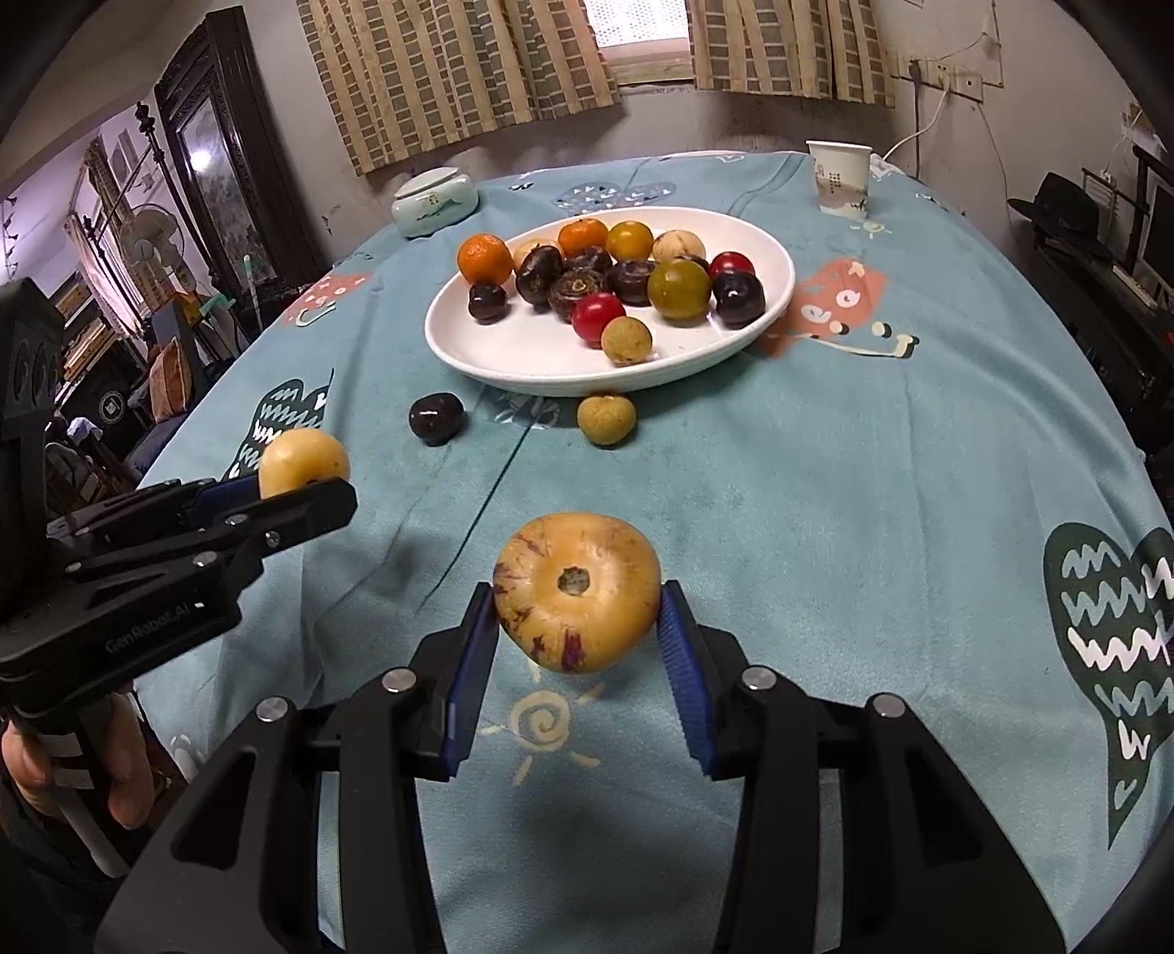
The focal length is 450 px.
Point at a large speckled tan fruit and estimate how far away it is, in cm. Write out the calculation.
Location: (577, 581)
Edges: (494, 592), (659, 592)
Apparent size = 659 - 494 = 165 px
Real size ~ 4.2 cm
Depth = focal length * real size / apparent size = 450 * 4.2 / 165 = 11.5 cm
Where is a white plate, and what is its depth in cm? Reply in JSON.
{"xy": [532, 352], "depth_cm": 28.1}
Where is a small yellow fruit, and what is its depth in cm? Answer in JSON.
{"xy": [303, 455], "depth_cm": 14.0}
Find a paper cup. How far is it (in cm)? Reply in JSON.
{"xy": [841, 164], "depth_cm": 30.6}
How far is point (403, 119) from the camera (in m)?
0.915
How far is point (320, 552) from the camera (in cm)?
21.5
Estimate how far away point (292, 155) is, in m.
1.097
